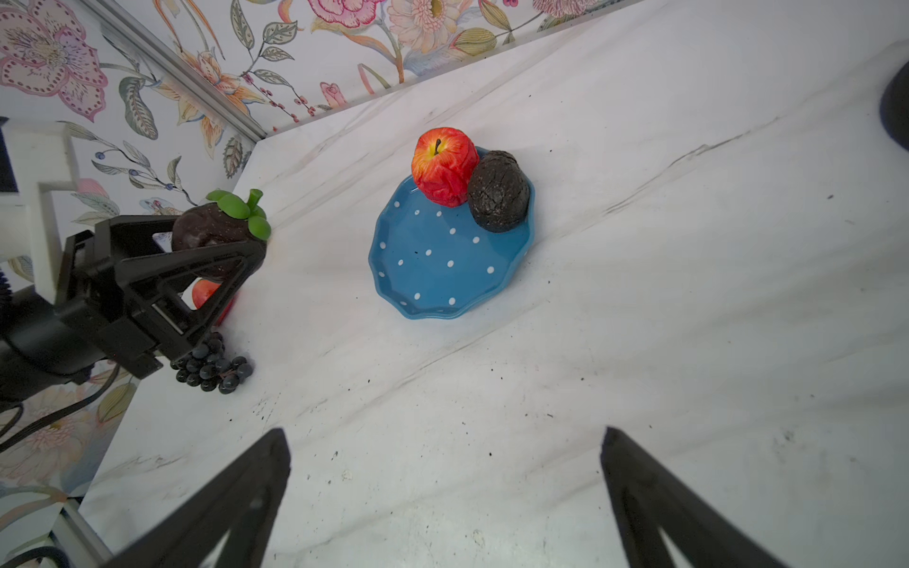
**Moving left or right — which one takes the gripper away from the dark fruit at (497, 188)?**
left

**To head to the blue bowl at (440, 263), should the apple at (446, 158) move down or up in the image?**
down

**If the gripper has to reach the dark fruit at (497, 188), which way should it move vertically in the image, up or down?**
up

